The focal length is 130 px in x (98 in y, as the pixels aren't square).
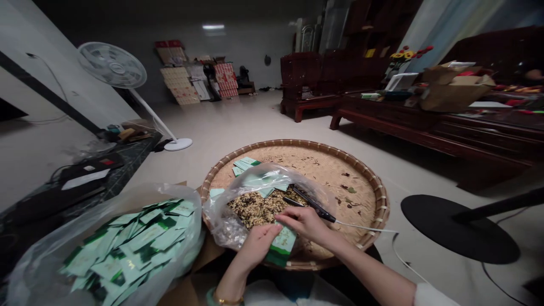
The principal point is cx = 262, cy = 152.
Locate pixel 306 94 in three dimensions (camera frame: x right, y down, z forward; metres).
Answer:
(0.643, -1.114, 1.923)

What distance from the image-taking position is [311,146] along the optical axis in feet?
2.424

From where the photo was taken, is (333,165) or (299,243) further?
(333,165)

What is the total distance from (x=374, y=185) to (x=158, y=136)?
2.675 metres

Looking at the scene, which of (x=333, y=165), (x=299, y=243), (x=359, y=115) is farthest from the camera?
(x=359, y=115)

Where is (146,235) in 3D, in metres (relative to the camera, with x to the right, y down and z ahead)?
(-0.360, 0.342, 0.411)

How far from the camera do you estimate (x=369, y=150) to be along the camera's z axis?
4.902 ft

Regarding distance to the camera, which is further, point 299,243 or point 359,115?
point 359,115

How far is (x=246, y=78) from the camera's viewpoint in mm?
4774

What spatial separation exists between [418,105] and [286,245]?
1.546 meters

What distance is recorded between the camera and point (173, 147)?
180.2 cm

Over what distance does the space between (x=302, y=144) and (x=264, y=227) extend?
1.944 ft

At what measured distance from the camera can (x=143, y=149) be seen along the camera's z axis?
172.1 cm

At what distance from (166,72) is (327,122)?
449.0 cm

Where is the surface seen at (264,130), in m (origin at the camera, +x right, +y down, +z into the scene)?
(0.025, -0.432, 1.945)

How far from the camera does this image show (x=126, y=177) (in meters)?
1.356

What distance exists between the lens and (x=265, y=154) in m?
0.782

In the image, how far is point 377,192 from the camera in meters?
0.455

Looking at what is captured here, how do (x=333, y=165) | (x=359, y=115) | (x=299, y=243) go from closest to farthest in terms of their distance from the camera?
(x=299, y=243) → (x=333, y=165) → (x=359, y=115)

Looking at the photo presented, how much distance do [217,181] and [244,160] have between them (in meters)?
0.205

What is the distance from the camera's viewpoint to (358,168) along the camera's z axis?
1.858 ft

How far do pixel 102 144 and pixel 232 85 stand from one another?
161.90 inches
